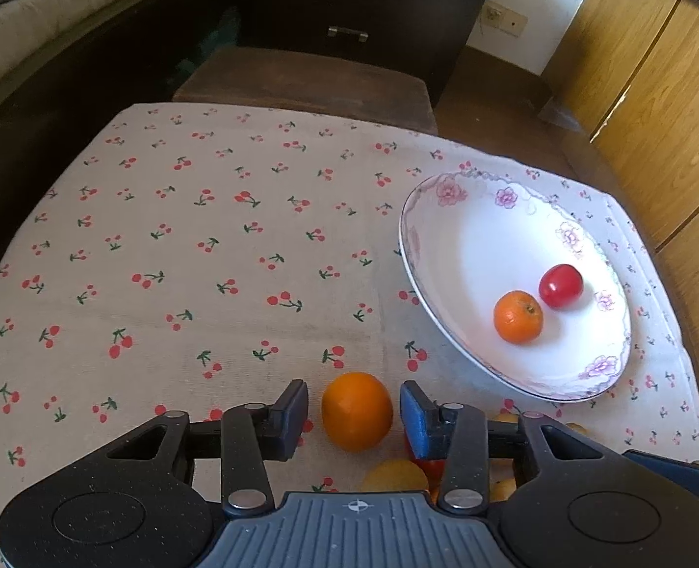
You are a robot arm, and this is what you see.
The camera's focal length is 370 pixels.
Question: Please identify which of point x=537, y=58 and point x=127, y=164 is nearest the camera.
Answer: point x=127, y=164

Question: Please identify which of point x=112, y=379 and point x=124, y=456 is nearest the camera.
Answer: point x=124, y=456

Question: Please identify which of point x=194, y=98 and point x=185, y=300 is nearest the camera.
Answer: point x=185, y=300

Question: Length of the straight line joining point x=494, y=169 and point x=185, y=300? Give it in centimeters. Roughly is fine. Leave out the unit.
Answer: 30

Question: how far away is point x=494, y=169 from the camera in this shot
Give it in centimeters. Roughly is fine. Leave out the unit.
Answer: 33

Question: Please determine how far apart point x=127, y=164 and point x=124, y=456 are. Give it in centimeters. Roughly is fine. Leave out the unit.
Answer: 25

